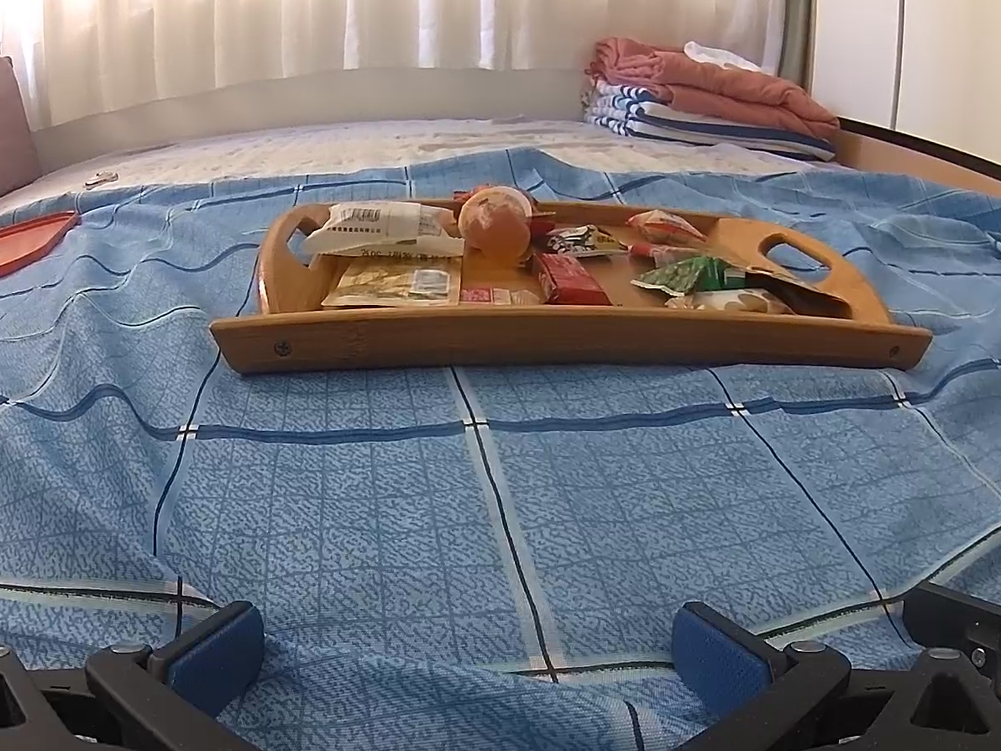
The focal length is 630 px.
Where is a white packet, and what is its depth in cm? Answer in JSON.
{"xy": [383, 230], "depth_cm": 35.2}
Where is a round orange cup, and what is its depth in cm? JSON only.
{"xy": [495, 219], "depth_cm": 36.7}
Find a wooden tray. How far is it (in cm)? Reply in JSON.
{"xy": [558, 337], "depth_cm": 26.9}
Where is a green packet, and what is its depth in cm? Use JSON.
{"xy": [685, 274], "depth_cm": 32.1}
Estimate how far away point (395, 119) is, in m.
1.46
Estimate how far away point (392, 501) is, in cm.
19.3
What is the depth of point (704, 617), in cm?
12.5
